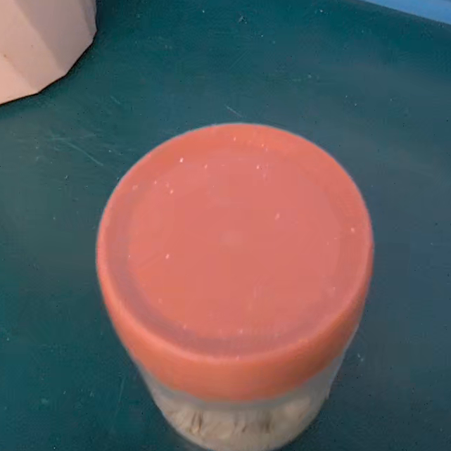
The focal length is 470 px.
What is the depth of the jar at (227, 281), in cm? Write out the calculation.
Real size ≈ 7.7 cm
Edge pixels: (100, 226), (352, 335)
Size in pixels = √((352 - 100)² + (335 - 226)²) = 275 px
Depth = focal length × real size / size in pixels = 470 × 7.7 / 275 = 13.2 cm
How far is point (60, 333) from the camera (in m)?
0.249
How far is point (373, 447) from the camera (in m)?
0.213
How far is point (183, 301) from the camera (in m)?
0.127
